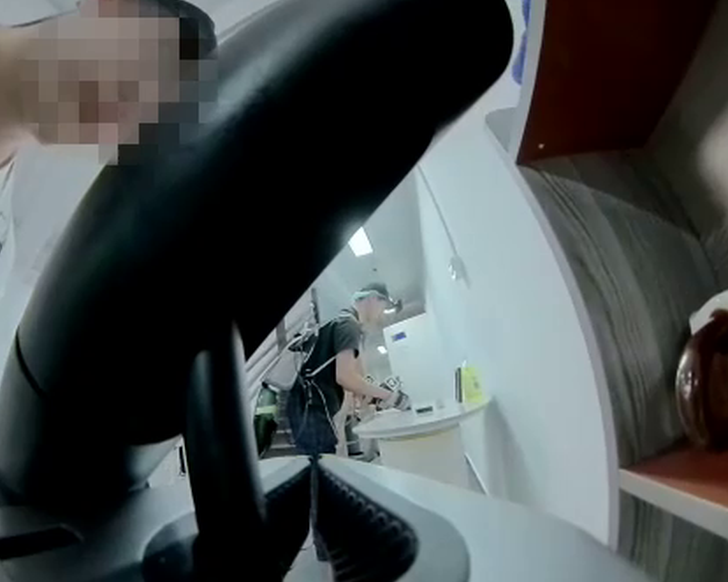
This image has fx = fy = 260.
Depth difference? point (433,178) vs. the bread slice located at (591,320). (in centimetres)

no bread slice visible

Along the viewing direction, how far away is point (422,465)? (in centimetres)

70.8 centimetres

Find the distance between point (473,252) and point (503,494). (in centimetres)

105.3 centimetres

